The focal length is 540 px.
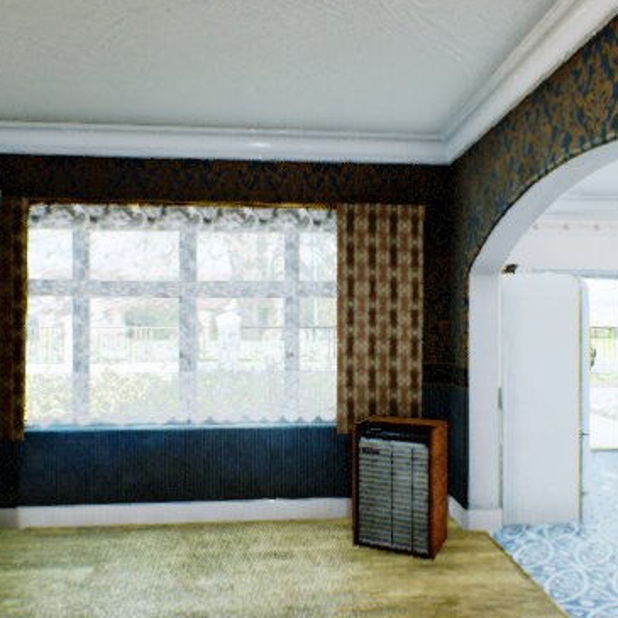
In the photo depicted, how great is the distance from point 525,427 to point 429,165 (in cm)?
234

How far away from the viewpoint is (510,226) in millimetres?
3711

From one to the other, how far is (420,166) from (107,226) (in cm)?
268

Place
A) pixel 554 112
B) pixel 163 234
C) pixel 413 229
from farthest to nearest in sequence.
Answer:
pixel 163 234, pixel 413 229, pixel 554 112

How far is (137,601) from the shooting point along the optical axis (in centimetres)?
320

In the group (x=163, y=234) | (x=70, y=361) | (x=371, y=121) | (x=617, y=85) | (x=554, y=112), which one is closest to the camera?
(x=617, y=85)

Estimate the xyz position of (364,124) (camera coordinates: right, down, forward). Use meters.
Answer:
(0.45, -1.45, 4.29)

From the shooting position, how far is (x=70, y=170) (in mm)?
4477

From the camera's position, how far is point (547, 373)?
436 centimetres

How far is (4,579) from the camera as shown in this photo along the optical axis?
3.50 m

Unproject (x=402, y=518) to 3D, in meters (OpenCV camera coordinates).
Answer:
(0.67, 1.50, 3.81)

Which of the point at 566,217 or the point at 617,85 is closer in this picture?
the point at 617,85

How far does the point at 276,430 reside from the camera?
4519 mm

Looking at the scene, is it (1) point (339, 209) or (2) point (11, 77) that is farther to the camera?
(1) point (339, 209)

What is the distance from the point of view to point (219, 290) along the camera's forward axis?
15.2ft

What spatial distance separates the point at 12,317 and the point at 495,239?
12.2 feet

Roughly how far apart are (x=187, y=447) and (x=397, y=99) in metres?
3.15

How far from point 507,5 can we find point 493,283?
2.11m

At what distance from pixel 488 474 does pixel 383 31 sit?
3259 mm

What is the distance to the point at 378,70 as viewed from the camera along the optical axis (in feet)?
11.0

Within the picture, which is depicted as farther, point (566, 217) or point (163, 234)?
point (163, 234)

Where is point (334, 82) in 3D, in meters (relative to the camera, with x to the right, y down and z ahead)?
(0.17, -1.47, 3.54)

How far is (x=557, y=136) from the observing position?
2.83 m
